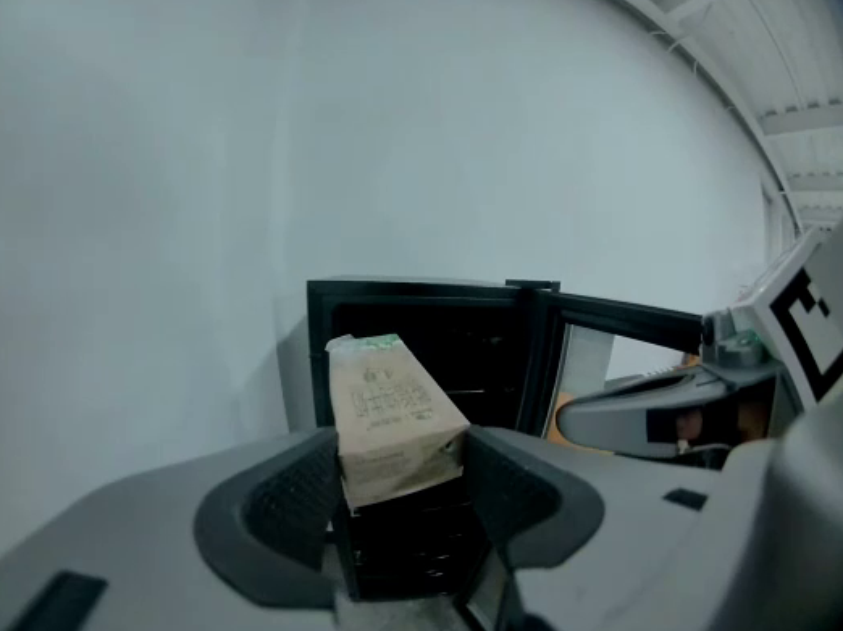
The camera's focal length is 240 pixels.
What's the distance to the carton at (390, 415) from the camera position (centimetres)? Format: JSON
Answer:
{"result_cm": 9.8}
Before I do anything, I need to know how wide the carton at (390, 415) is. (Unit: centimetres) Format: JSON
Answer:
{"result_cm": 5.2}
